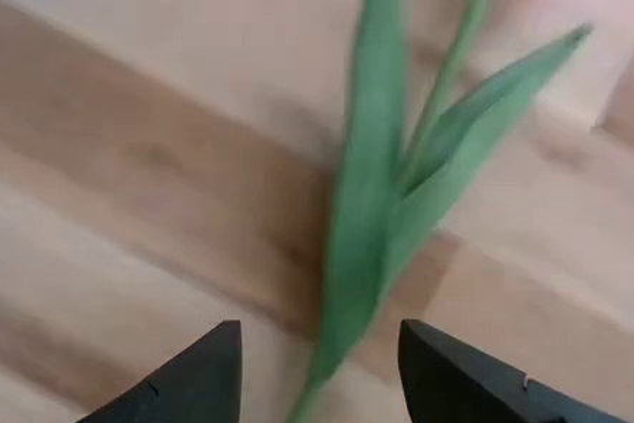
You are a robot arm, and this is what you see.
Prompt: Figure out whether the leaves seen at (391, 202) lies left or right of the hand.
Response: right

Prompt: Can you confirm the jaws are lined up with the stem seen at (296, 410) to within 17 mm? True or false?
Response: False.

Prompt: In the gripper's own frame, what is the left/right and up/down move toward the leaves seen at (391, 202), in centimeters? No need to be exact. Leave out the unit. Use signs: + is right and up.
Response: (2, 3)

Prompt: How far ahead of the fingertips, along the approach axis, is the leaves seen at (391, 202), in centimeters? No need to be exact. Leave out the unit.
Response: 2

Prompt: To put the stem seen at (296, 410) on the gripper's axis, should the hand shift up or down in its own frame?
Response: down

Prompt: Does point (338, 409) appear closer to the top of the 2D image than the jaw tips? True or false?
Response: False.

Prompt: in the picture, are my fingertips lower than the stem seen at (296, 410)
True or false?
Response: False.

